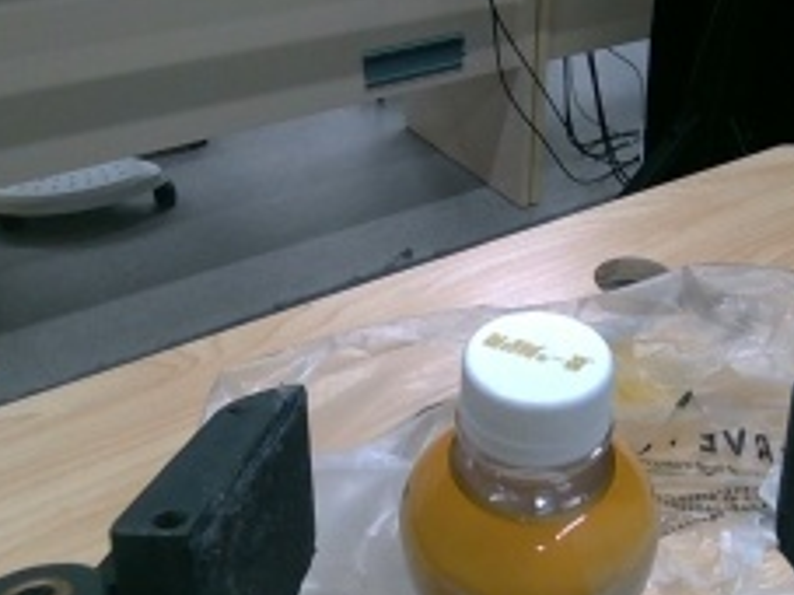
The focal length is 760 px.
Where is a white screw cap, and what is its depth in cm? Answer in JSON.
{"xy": [536, 393], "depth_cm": 14.0}
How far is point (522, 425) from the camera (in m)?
0.142
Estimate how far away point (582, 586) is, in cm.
15.5
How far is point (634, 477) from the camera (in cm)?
16.8
